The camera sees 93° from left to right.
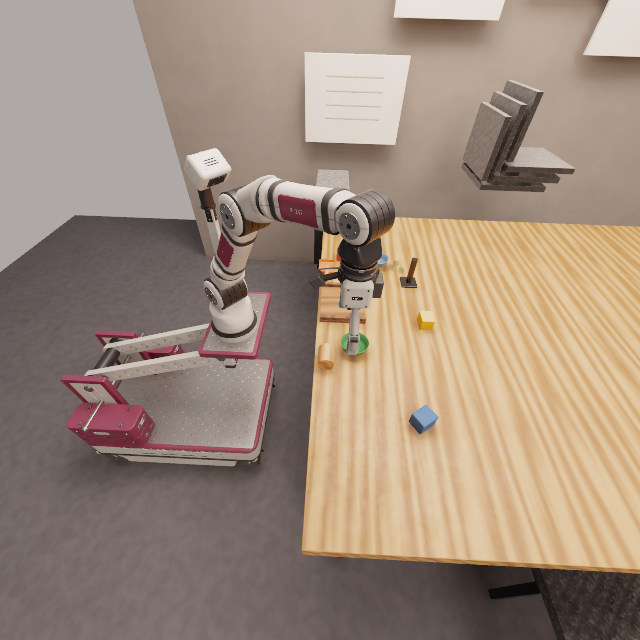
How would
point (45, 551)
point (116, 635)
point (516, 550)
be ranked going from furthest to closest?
point (45, 551), point (116, 635), point (516, 550)

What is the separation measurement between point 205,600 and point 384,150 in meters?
2.644

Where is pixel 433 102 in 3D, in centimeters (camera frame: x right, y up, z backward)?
(72.3, 138.5, -192.7)

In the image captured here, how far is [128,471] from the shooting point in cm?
151.4

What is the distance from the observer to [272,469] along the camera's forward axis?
5.036 feet

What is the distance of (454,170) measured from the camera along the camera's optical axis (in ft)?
7.245

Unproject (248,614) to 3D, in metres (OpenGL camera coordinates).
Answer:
(-0.275, -1.132, -1.163)

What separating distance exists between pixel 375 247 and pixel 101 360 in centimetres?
139.4

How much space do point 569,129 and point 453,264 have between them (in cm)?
149.4

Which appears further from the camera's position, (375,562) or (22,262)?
(22,262)

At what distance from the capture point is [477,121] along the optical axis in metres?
1.744

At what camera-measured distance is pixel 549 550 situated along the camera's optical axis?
0.690 meters

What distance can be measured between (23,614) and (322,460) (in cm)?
139.5

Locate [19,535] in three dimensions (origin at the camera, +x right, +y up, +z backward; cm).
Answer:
(-131.3, -94.2, -132.2)

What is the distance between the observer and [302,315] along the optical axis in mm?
2323

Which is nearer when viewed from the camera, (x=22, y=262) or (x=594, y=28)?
(x=594, y=28)

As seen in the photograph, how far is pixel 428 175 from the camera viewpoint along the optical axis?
2240 mm

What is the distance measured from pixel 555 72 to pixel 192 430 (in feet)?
9.344

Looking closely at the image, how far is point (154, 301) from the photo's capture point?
2400 mm

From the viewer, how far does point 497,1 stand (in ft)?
5.058

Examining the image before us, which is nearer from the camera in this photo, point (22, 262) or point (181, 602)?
point (181, 602)

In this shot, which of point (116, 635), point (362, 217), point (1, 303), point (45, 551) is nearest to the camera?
point (362, 217)

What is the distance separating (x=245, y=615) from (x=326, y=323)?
1.163 m
